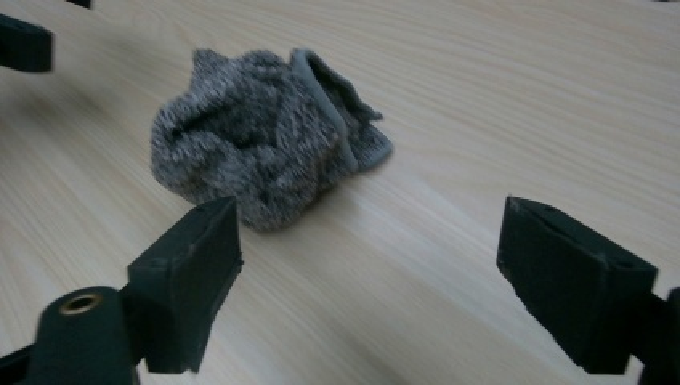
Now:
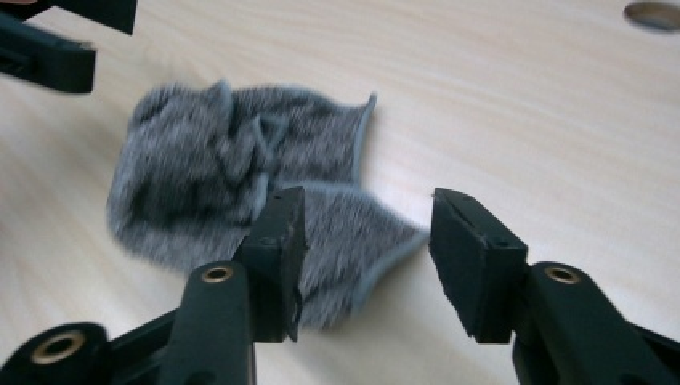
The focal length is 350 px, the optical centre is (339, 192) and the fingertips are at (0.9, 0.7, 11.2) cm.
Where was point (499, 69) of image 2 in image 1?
[494, 33]
